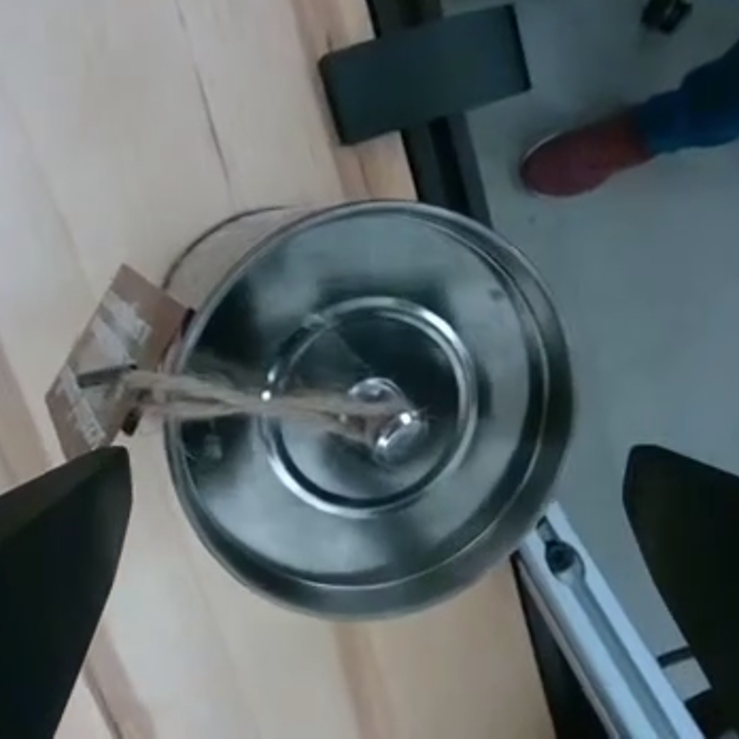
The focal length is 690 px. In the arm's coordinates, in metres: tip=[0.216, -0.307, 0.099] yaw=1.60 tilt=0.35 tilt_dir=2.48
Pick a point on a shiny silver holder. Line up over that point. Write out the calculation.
Shiny silver holder: pixel (370, 408)
Spot straight below the gripper: (361, 464)
Gap right in the picture ≈ 0.001 m
Gap up in the picture ≈ 0.010 m
Picture right, in the arm's axes = (cos(yaw), sin(yaw)) = (cos(1.60), sin(1.60)) = (-0.029, 1.000)
Picture up, in the arm's axes = (-sin(yaw), cos(yaw)) = (-1.000, -0.029)
Move = gap right × picture right + gap up × picture up = 0.001 × (-0.029, 1.000) + 0.010 × (-1.000, -0.029) = (-0.010, 0.001) m
New position = tip + move = (0.216, -0.307) + (-0.010, 0.001) = (0.206, -0.306) m
Length of the move = √((-0.010)² + 0.001²) = 0.010 m
Lined up before moving (within 0.02 m)? 0.010 < 0.02, so yes
